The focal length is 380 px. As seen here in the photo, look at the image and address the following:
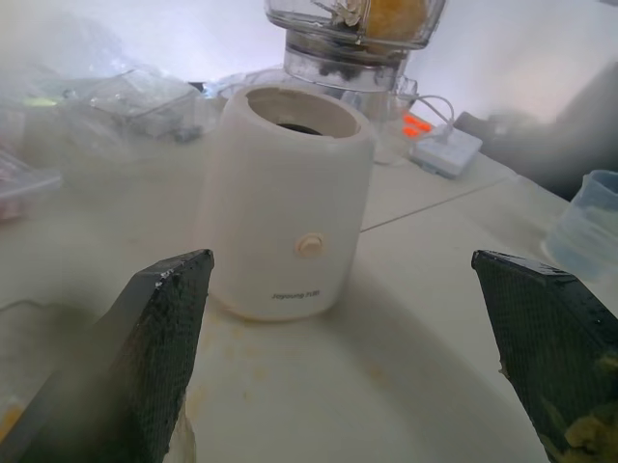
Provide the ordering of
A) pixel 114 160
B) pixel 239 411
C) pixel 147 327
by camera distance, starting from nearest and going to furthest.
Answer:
pixel 147 327, pixel 239 411, pixel 114 160

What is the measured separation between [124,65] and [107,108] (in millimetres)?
92

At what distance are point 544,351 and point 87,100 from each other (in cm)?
50.8

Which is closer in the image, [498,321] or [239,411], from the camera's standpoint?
[498,321]

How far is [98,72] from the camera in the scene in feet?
1.55

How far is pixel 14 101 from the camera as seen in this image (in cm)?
39.2

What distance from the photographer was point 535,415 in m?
0.07

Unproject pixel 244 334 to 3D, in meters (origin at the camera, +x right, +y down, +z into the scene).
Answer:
(-0.047, 0.077, 0.286)

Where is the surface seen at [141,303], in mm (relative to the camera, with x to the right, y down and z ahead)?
(-29, 12, 65)

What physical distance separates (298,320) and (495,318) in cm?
22.9

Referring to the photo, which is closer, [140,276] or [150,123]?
[140,276]

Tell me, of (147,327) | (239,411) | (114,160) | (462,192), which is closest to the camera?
(147,327)

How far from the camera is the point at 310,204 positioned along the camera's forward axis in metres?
0.24

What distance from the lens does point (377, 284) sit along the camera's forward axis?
1.190ft

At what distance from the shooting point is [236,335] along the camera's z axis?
0.934 feet

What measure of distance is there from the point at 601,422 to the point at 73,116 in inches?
19.75

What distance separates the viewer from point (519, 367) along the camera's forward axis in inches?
3.14

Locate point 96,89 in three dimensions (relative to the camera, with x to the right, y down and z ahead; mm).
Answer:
(-254, -173, 454)

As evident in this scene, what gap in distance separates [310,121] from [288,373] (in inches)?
7.44

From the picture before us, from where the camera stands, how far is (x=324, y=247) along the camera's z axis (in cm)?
26.6

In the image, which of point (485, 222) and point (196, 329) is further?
point (485, 222)

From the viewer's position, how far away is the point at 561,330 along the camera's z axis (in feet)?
0.22
